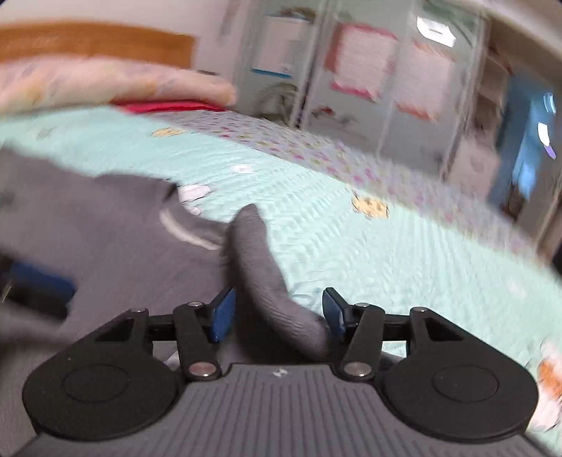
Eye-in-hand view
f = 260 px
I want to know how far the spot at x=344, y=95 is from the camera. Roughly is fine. 75 inches
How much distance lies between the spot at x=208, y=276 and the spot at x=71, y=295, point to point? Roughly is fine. 4 inches
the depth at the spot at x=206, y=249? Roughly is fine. 9 inches
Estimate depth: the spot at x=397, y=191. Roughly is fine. 25 inches
